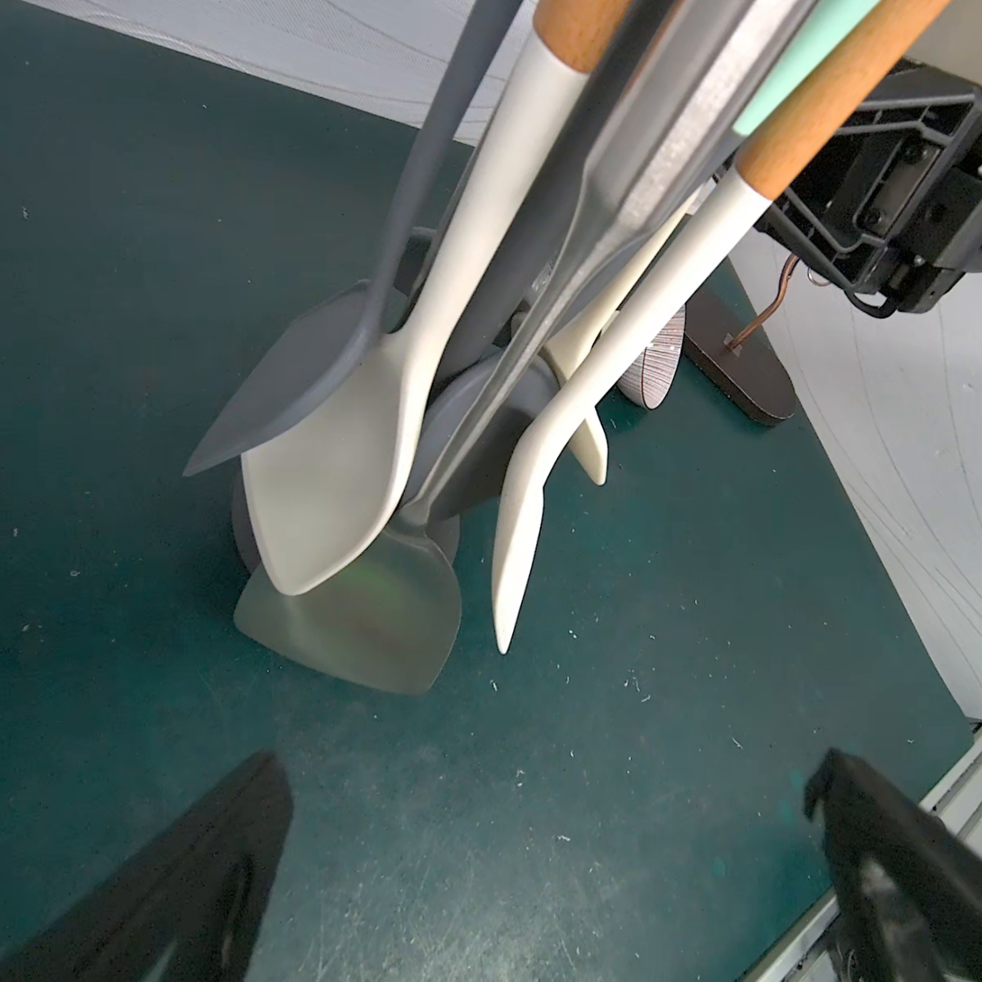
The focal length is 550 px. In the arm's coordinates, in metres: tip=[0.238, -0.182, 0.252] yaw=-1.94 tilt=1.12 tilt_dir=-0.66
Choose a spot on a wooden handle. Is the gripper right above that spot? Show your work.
Wooden handle: pixel (799, 128)
Where the gripper would land: (305, 829)
Gap right in the image ≈ 0.018 m
Gap up in the image ≈ 0.106 m
Image right, in the arm's axes = (cos(yaw), sin(yaw)) = (cos(-1.94), sin(-1.94)) = (-0.361, -0.933)
Image up, in the arm's axes = (-sin(yaw), cos(yaw)) = (0.933, -0.361)
Move = gap right × image right + gap up × image up = 0.018 × (-0.361, -0.933) + 0.106 × (0.933, -0.361) = (0.092, -0.055) m
Target = tip + move = (0.238, -0.182) + (0.092, -0.055) = (0.330, -0.237) m
Length of the move = √(0.092² + (-0.055)²) = 0.107 m
Lined up (within 0.02 m)? 0.107 ≥ 0.02, so no
